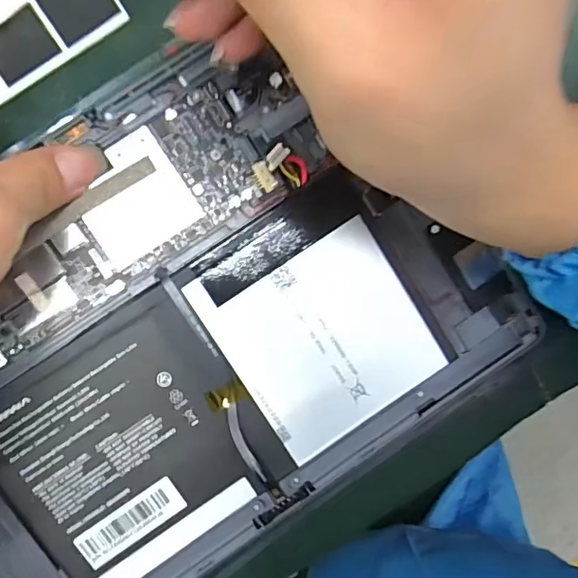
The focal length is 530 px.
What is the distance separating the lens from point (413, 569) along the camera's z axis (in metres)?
0.259

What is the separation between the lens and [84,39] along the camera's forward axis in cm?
20.4

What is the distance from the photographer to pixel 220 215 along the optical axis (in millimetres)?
201

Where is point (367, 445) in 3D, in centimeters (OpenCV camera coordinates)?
(3.1, 6.4, 20.9)

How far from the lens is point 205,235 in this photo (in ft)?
0.657

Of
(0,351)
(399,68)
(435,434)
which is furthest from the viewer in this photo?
(435,434)

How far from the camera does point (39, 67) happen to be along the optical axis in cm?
20.2

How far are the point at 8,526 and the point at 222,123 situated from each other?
172 millimetres

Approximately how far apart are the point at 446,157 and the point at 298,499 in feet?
0.451

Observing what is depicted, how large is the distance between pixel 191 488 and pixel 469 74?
0.538ft

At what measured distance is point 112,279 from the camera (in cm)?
19.3

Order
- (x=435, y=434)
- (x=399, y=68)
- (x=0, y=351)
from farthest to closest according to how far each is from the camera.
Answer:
1. (x=435, y=434)
2. (x=0, y=351)
3. (x=399, y=68)

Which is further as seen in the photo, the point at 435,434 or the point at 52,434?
the point at 435,434

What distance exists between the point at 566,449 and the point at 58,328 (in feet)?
3.577

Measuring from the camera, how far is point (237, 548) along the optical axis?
0.647 ft

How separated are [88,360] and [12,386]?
0.095 feet

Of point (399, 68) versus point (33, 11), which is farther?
point (33, 11)

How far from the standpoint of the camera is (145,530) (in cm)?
19.3

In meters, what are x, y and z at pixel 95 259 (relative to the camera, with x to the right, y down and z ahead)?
(-0.073, -0.010, 0.192)

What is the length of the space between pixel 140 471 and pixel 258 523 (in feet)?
0.168

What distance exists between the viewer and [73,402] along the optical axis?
0.189 metres

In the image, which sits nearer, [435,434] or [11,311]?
[11,311]

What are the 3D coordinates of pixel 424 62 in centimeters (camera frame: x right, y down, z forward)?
(2.9, -5.0, 12.6)
